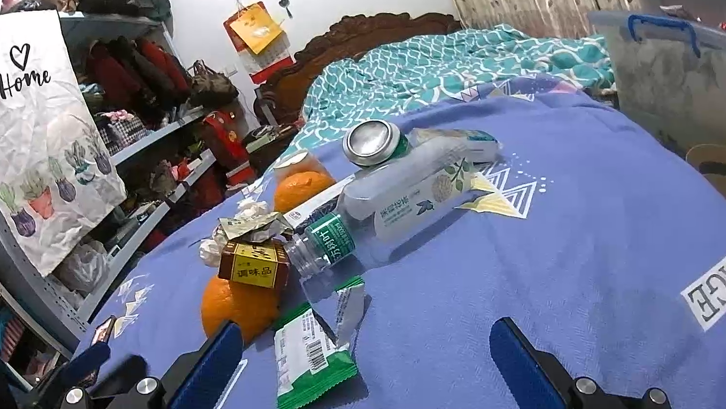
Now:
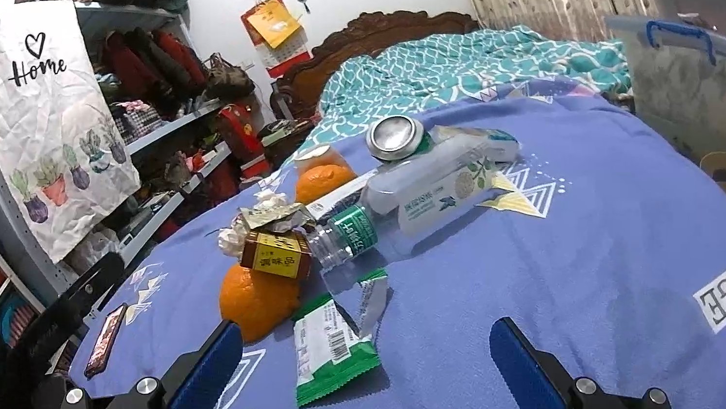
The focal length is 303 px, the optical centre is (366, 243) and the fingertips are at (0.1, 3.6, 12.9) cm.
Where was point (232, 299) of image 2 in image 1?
[212, 311]
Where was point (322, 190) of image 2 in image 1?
[300, 198]
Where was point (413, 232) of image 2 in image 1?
[390, 238]
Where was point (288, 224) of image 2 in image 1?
[265, 233]
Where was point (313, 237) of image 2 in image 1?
[291, 246]
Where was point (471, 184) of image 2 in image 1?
[449, 187]
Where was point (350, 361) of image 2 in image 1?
[327, 371]
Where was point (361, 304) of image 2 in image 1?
[337, 313]
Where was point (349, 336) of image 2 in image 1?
[326, 346]
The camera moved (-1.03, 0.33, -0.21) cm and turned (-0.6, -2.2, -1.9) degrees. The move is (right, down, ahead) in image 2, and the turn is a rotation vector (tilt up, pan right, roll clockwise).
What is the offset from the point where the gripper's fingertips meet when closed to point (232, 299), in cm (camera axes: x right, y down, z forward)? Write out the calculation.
Match in image 1: (212, 311)
Lens distortion: too large to triangulate
Depth ≈ 25.2 cm
Right of the camera ≈ -12.2 cm
Down from the camera ≈ 5.0 cm
Offset = (right, down, depth) - fingertips = (-12.2, 5.0, 25.2) - (0.1, 3.6, 12.9) = (-12.3, 1.4, 12.3) cm
Between the fingers? no
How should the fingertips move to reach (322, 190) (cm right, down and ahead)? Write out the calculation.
Match in image 1: (300, 198)
Lens distortion: small
With the camera's turn undone = (300, 198) rotated by (0.6, 2.2, 1.9) degrees = (314, 193)
Shift in x = 314 - 322 = -8 px, too small to triangulate
Depth ≈ 34.2 cm
Right of the camera = (x - centre x) × depth / focal length = (322 - 366) × 34.2 / 303 = -5.0 cm
Down from the camera = (y - centre y) × depth / focal length = (190 - 243) × 34.2 / 303 = -6.0 cm
Offset = (right, down, depth) - fingertips = (-5.0, -6.0, 34.2) - (0.1, 3.6, 12.9) = (-5.1, -9.6, 21.3) cm
Between the fingers? no
